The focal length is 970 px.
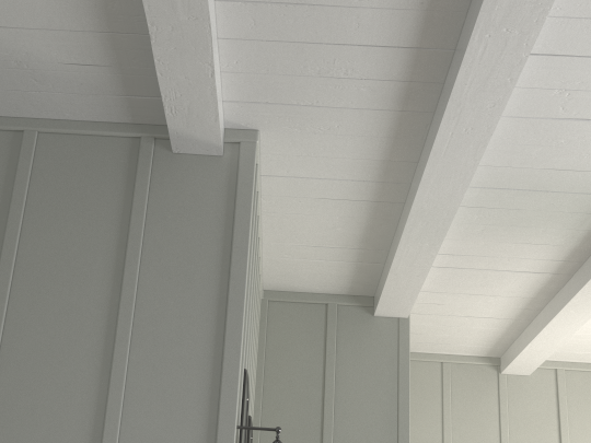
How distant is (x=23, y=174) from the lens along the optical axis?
3182 millimetres

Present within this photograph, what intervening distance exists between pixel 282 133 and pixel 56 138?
769mm

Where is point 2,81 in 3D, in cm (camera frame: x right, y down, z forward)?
(-93, -45, 303)

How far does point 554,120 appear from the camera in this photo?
122 inches

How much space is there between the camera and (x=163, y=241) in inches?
123

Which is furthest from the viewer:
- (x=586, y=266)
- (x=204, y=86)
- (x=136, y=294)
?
(x=586, y=266)

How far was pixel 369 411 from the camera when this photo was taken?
470 centimetres

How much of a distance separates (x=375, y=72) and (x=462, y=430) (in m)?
3.35

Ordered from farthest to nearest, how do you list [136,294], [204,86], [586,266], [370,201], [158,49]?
[586,266], [370,201], [136,294], [204,86], [158,49]

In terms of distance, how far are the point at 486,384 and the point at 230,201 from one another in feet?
10.2

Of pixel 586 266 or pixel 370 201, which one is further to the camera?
pixel 586 266

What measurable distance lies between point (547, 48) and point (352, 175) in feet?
3.39

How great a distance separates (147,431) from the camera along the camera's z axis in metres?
2.89

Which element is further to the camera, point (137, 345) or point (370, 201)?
point (370, 201)

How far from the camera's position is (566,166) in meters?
3.41

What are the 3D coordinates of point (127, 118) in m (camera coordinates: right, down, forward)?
(-0.57, -0.35, 3.23)

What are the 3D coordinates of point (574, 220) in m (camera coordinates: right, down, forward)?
(1.09, -0.01, 3.85)

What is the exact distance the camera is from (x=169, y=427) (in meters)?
2.90

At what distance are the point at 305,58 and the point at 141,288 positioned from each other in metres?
0.89

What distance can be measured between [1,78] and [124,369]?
39.0 inches

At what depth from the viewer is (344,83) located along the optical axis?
2946 millimetres

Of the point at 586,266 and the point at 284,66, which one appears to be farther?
the point at 586,266

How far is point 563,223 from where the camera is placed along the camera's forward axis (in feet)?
12.8
